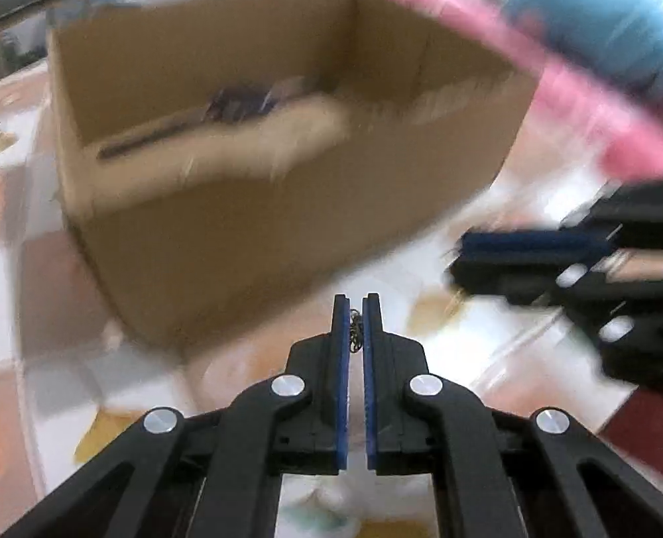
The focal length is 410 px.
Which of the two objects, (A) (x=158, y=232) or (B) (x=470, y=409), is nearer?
(B) (x=470, y=409)

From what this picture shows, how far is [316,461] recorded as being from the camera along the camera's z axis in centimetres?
7.3

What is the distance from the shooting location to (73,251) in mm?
239

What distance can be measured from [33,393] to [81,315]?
59 millimetres

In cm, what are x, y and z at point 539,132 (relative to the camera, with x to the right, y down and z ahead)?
(21.8, -13.8, 36.8)

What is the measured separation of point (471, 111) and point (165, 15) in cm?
25.0

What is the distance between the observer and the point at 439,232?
286 millimetres

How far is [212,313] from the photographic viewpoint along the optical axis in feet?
0.69

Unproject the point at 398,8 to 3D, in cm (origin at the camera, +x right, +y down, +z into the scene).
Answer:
(6.0, -23.9, 31.6)

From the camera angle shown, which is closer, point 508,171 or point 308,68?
point 508,171

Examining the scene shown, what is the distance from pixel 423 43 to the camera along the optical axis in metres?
0.32

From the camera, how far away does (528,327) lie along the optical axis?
0.796 ft

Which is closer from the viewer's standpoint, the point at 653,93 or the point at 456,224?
the point at 456,224

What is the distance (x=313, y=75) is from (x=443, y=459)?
408mm

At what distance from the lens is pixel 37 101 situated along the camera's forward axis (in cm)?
33.7

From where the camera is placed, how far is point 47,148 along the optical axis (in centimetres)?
29.5

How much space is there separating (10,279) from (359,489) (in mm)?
252

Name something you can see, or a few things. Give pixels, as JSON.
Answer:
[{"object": "chain", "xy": [354, 330]}]
